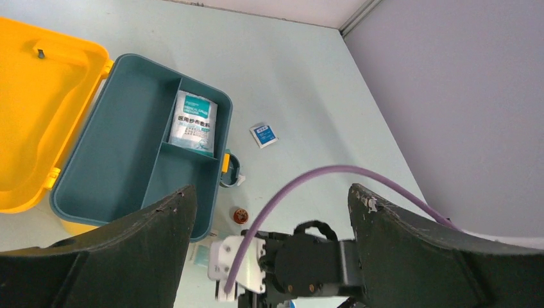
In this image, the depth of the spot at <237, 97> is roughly fifty-nine centimetres.
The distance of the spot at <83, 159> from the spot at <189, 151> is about eleven centimetres.
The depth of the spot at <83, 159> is twenty-nine centimetres.
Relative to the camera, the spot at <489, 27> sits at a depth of sixty-nine centimetres.
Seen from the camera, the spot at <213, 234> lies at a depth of forty-five centimetres.
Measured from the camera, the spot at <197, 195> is thirty-four centimetres away.
